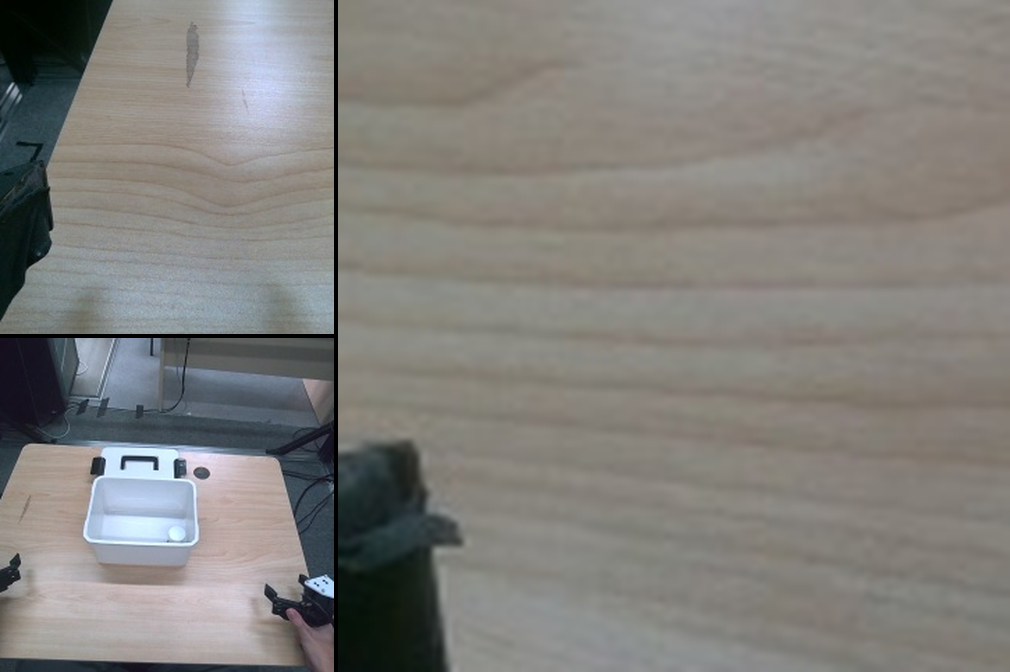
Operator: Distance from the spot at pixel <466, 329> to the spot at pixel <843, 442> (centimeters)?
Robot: approx. 5.3 cm
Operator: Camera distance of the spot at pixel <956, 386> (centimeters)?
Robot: approx. 15.1 cm
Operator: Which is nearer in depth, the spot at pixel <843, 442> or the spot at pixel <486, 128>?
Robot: the spot at pixel <843, 442>
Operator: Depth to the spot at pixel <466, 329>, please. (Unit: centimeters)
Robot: approx. 17.9 cm
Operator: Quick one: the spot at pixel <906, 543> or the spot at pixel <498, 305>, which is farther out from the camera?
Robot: the spot at pixel <498, 305>
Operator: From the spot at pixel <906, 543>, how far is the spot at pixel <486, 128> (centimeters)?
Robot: approx. 10.0 cm
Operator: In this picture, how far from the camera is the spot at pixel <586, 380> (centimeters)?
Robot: approx. 16.7 cm
